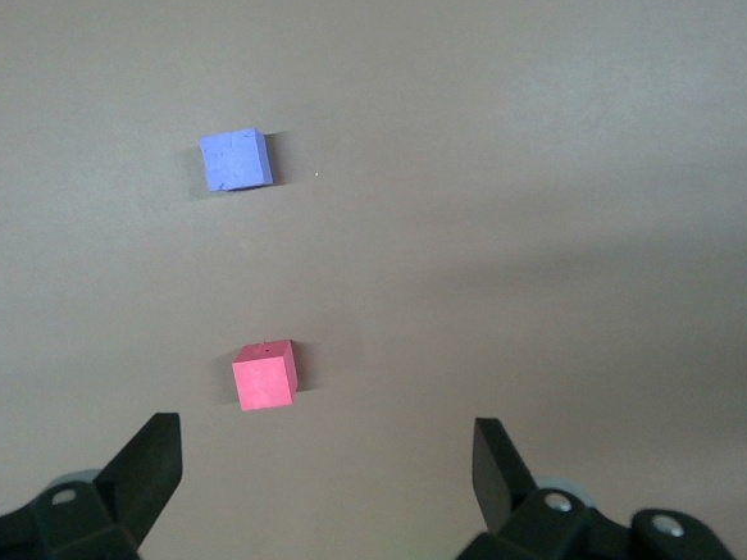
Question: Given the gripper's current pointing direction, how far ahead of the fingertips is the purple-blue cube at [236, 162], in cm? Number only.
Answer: 38.2

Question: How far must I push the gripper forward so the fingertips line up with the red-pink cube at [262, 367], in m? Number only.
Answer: 0.395

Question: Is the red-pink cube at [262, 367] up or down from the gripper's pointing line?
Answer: down

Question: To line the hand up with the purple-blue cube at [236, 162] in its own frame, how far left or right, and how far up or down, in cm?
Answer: left 12.2, then up 13.2

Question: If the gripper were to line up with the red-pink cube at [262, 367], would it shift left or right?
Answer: left

